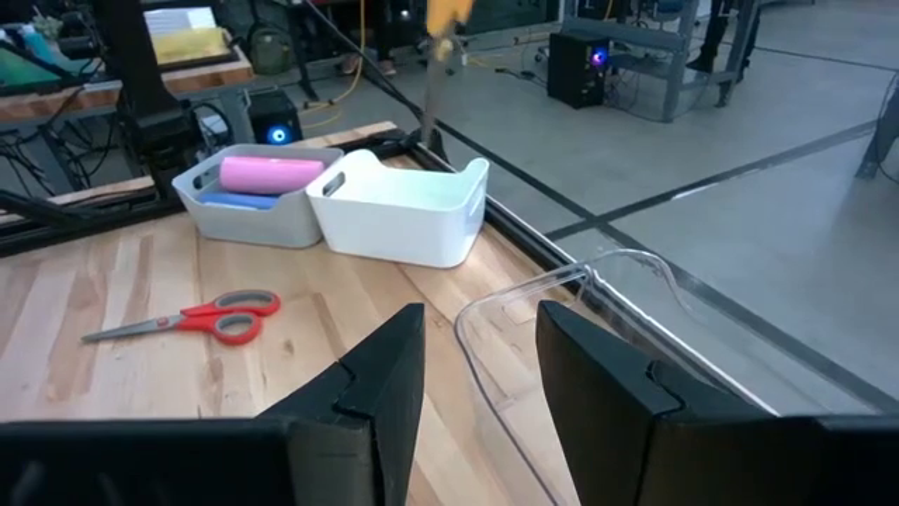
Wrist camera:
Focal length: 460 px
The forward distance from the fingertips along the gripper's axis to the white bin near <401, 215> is 15in.
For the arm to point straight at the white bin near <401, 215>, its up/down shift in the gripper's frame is 3in down.
